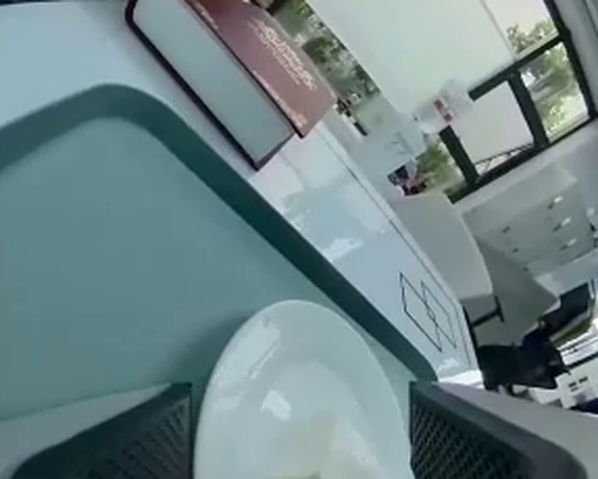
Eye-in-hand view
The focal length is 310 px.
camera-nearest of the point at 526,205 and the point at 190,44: point at 190,44
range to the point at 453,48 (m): 2.36
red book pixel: 246,61
